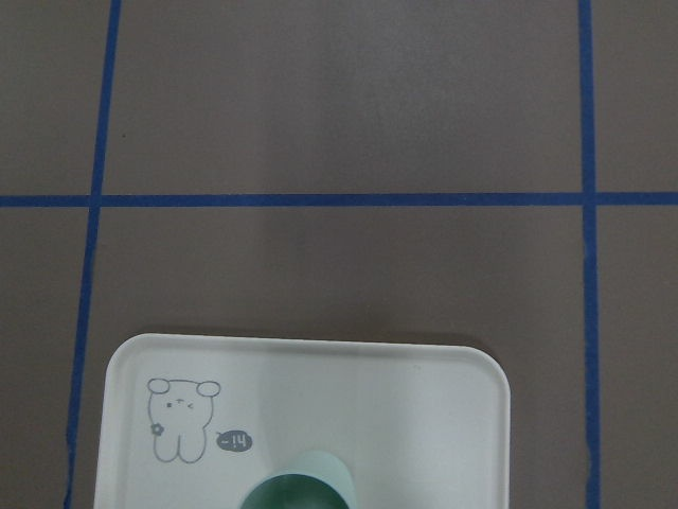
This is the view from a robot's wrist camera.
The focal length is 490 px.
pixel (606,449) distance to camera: 354 millimetres
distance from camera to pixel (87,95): 433 millimetres
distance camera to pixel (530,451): 359 millimetres
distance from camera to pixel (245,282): 397 millimetres
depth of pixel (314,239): 395 millimetres
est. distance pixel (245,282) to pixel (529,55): 293 millimetres
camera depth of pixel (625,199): 372 millimetres
